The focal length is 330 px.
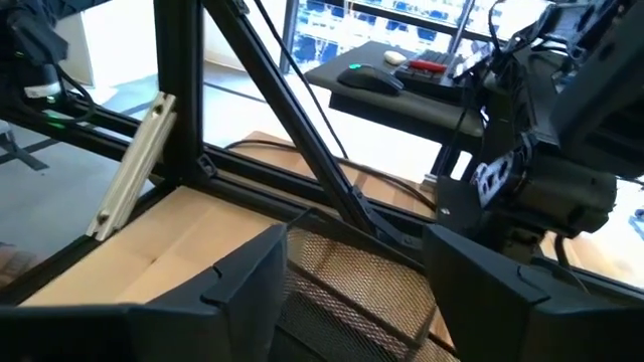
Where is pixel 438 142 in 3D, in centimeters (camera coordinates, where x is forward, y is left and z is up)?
(60.6, -20.4, 7.3)

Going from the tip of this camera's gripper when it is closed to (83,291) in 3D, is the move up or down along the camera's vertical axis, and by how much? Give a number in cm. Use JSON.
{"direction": "down", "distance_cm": 6.6}

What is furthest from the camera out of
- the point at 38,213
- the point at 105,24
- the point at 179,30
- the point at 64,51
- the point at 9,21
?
the point at 105,24

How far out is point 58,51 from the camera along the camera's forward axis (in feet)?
1.310

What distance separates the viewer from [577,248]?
422 millimetres

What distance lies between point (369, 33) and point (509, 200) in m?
3.250

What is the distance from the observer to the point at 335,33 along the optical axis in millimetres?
3252

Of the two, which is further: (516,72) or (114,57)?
(114,57)

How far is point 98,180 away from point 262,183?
5.126ft

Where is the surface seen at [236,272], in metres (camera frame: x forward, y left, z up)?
(0.070, 0.020, -0.020)

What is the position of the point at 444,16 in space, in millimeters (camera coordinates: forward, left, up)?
(2925, -1043, 1492)

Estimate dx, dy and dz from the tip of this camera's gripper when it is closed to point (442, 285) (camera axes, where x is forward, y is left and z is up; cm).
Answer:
(-1.9, -2.1, -1.0)

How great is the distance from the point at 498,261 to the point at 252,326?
5.8 centimetres

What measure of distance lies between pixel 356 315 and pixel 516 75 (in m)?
0.349

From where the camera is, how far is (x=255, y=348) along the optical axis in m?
0.075

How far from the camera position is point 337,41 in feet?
10.767

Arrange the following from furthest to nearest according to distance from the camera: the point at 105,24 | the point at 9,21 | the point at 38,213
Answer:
the point at 105,24
the point at 38,213
the point at 9,21

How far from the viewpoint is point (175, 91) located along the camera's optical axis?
0.321 metres

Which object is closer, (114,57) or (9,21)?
(9,21)

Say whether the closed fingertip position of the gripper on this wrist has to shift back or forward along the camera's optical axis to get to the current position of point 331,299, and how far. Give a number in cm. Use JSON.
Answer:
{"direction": "forward", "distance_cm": 17.0}

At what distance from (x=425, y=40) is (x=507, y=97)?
2877mm

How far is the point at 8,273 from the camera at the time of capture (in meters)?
0.249

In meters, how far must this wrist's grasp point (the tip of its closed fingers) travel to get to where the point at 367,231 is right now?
0.226

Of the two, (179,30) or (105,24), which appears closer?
(179,30)

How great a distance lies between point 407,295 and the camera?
30.7 cm

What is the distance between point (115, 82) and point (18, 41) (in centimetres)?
260.7

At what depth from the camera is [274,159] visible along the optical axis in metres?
0.455
